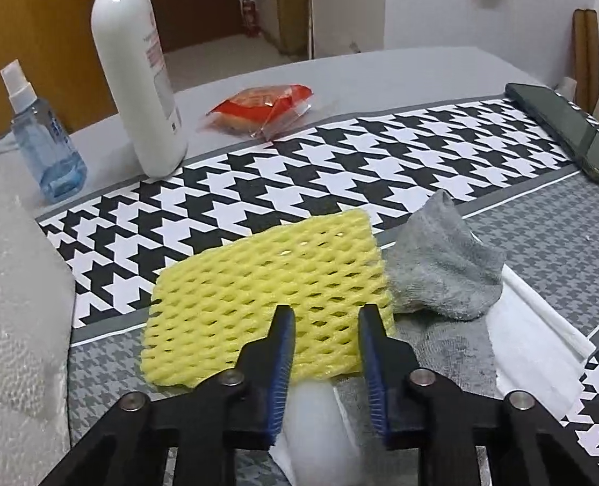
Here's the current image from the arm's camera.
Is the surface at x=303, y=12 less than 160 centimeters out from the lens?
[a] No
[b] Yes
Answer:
a
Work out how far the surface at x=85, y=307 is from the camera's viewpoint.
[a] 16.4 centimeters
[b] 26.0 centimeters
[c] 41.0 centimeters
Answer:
a
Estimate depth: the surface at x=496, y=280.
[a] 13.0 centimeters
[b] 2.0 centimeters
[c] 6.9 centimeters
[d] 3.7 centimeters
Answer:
a
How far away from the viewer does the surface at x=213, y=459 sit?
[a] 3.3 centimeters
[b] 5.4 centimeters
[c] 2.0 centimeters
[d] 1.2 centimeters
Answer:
b
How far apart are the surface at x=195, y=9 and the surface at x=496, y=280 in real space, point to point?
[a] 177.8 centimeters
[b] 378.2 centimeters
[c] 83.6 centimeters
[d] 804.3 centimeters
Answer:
b
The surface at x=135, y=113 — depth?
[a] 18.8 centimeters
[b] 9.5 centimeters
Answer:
a
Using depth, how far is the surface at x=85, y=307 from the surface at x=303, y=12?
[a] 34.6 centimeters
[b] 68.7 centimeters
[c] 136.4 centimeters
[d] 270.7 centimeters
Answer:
d
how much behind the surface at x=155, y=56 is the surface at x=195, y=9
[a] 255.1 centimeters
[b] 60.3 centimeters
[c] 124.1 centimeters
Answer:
a
